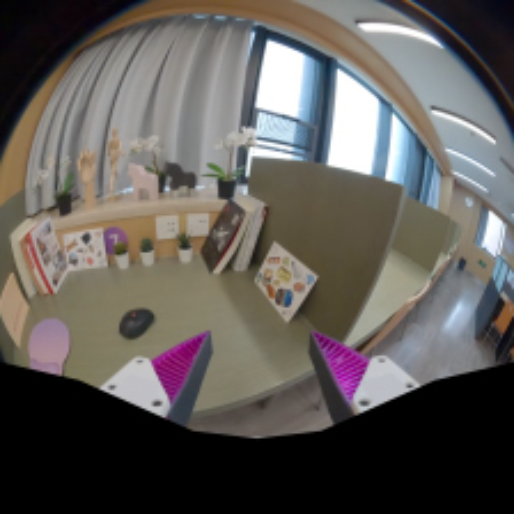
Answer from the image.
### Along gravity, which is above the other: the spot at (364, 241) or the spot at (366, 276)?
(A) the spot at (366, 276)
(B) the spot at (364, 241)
(B) the spot at (364, 241)

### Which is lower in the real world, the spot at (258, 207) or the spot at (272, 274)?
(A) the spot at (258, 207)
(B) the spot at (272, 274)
(B) the spot at (272, 274)

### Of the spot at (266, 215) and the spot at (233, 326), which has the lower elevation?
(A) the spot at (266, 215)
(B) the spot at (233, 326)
(B) the spot at (233, 326)

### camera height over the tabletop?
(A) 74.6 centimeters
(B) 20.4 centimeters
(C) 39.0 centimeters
(C) 39.0 centimeters

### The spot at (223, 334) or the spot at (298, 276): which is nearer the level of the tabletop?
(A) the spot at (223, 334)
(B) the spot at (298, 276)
(A) the spot at (223, 334)

